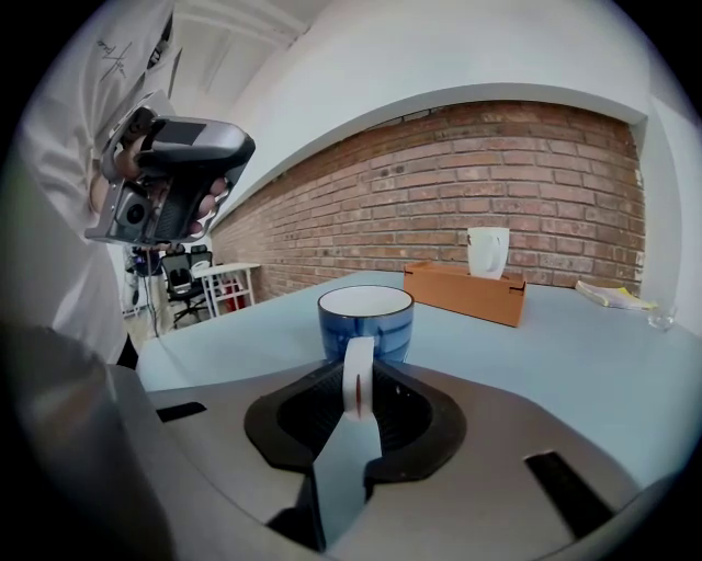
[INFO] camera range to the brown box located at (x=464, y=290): 27 centimetres
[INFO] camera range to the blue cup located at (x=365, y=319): 11 centimetres
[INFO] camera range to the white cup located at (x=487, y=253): 23 centimetres
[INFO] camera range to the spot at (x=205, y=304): 243 centimetres
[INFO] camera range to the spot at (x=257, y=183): 109 centimetres
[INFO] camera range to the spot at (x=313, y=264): 102 centimetres
